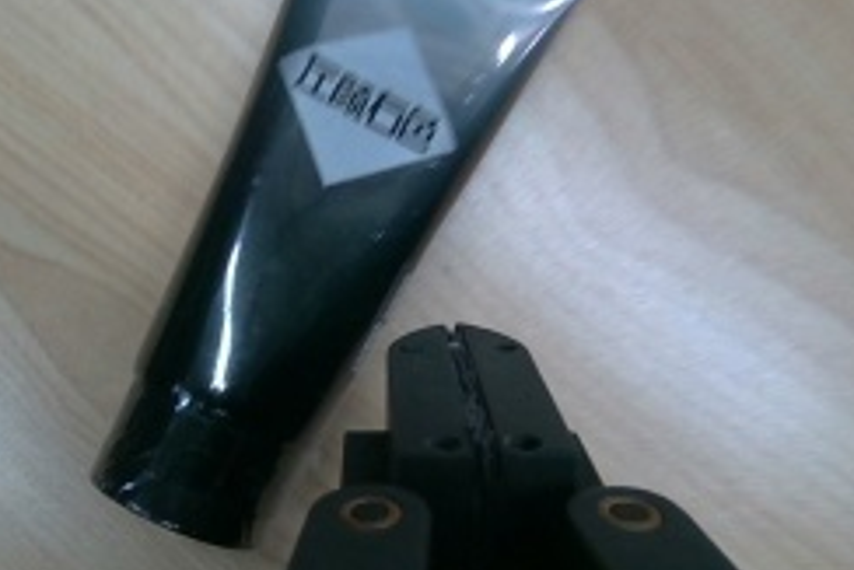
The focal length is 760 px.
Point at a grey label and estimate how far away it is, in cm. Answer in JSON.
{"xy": [365, 99], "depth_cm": 15.3}
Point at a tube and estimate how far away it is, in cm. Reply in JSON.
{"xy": [428, 5], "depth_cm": 16.0}
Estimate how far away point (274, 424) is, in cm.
14.9
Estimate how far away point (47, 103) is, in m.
0.17
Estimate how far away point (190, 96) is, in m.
0.17
